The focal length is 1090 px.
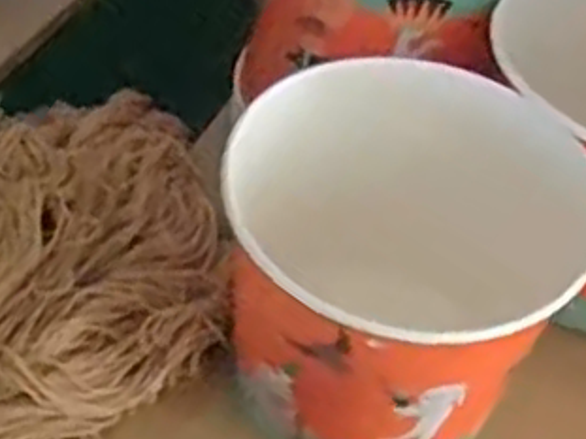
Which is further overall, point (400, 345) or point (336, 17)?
point (336, 17)

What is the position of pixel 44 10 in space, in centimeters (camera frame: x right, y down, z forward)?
(-16.6, -14.0, 72.3)

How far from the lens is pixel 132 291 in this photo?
0.520m

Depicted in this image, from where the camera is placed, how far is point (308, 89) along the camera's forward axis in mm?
495

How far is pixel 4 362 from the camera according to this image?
0.483m

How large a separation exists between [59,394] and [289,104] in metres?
0.167

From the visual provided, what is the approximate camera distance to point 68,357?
0.498 meters

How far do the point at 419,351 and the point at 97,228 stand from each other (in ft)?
0.620

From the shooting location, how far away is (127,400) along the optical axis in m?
0.506

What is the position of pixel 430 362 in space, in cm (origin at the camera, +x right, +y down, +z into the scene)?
(5.3, 5.6, 42.9)

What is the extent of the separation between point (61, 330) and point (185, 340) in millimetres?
58

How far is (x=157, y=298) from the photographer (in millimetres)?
518

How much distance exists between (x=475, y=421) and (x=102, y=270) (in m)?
0.190

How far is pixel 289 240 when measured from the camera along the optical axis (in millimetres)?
560

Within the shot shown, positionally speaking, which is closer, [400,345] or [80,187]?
[400,345]

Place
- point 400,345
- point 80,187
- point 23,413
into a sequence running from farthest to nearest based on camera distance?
point 80,187
point 23,413
point 400,345

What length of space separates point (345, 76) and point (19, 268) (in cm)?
17.9

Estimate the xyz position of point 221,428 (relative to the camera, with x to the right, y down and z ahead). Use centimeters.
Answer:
(-3.6, 10.4, 54.4)

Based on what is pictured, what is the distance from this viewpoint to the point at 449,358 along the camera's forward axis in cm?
43.2

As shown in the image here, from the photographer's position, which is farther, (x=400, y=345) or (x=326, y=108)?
(x=326, y=108)

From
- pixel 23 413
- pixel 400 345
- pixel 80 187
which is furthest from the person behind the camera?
pixel 80 187

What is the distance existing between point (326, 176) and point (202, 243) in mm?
70

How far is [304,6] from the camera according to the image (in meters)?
0.572
